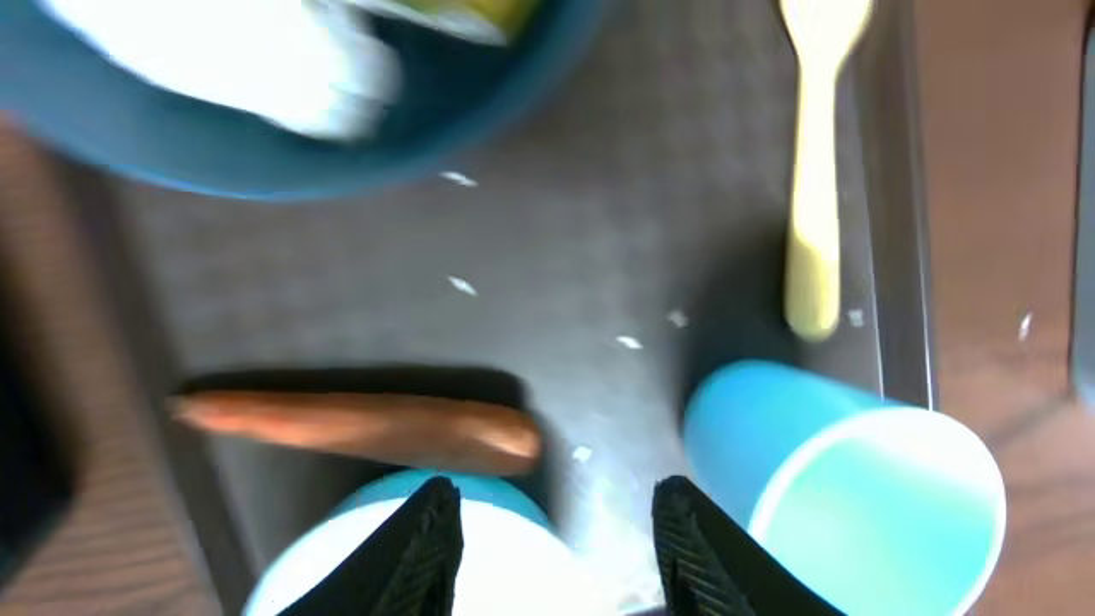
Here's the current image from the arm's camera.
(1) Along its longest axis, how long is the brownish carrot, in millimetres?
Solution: Approx. 130 mm.
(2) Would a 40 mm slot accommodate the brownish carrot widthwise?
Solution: Yes.
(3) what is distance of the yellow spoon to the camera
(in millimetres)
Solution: Approx. 220 mm.
